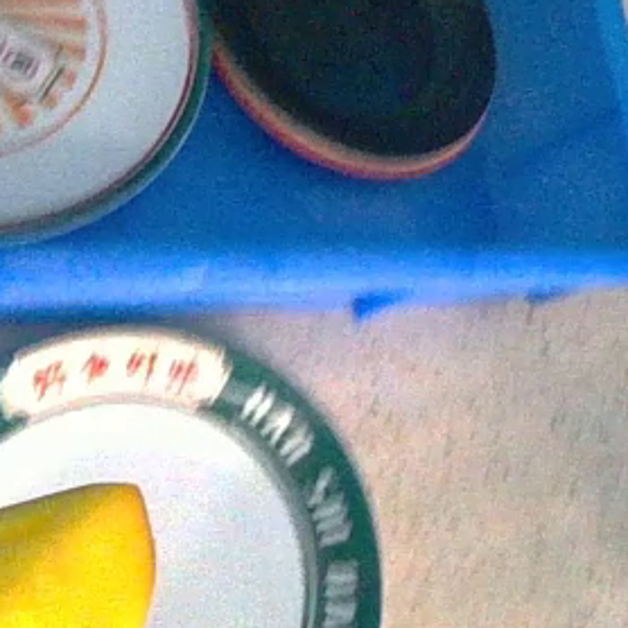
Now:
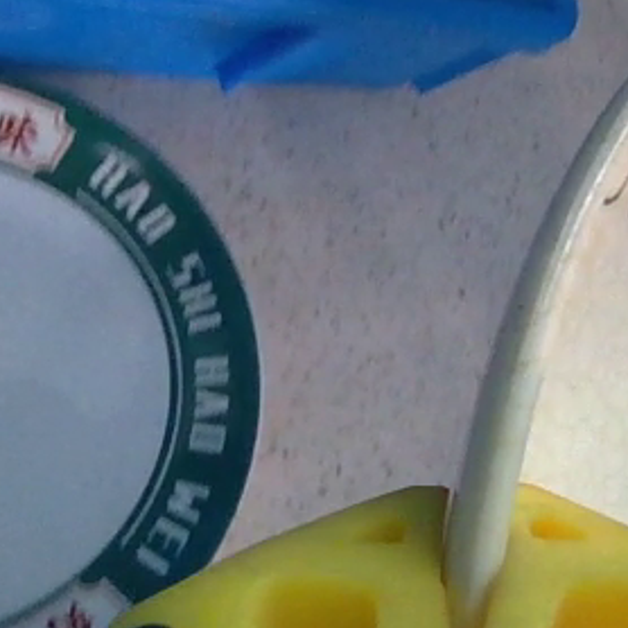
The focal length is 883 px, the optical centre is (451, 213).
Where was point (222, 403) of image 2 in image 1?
[349, 612]
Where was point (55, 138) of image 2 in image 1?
[214, 378]
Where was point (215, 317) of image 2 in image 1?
[344, 533]
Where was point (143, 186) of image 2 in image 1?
[286, 416]
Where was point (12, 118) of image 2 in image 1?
[181, 364]
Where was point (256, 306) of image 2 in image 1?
[380, 515]
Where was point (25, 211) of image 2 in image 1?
[189, 441]
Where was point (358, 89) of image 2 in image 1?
[476, 301]
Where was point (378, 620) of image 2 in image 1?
on the gripper
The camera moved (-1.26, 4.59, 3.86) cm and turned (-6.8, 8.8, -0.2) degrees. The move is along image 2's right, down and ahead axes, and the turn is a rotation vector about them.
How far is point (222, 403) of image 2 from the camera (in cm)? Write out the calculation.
Same point in image 1: (349, 612)
Lens distortion: small
Corrected for the turn = (349, 612) rotated by (6.8, -8.8, 0.2) degrees = (215, 501)
Parallax in y = 501 − 403 = 98 px
Pixels from centre = 501 − 213 = 288 px
Depth = (focal length × move down − pixels from centre × move ahead) ÷ parallax = (883 × 4.59 − 288 × 3.86) ÷ 98 = (4052.97 − 1111.68) ÷ 98 = 2941.29 ÷ 98 = 30.0 cm
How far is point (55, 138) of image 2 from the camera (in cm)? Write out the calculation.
Same point in image 1: (214, 378)
Lens distortion: small
Corrected for the turn = (214, 378) rotated by (6.8, -8.8, 0.2) degrees = (66, 276)
Parallax in y = 276 − 138 = 138 px
Pixels from centre = 276 − 213 = 63 px
Depth = (focal length × move down − pixels from centre × move ahead) ÷ parallax = (883 × 4.59 − 63 × 3.86) ÷ 138 = (4052.97 − 243.18) ÷ 138 = 3809.79 ÷ 138 = 27.6 cm
